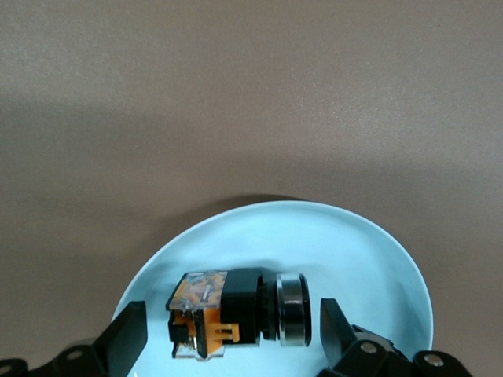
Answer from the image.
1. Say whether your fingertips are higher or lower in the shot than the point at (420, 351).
higher
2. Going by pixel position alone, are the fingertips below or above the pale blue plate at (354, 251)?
below
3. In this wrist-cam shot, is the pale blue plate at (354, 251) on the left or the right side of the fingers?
right
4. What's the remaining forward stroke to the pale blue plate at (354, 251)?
0.016 metres
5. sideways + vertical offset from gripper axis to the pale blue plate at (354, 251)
right: 0.069 metres and up: 0.026 metres
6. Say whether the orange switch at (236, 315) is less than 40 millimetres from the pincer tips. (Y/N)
Y
